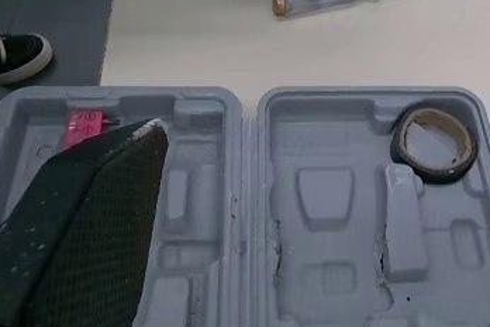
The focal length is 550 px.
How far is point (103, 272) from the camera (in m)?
0.072
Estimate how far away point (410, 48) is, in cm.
33.8
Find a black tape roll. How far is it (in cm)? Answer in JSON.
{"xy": [421, 113], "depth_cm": 29.3}
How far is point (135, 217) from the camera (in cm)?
8.5
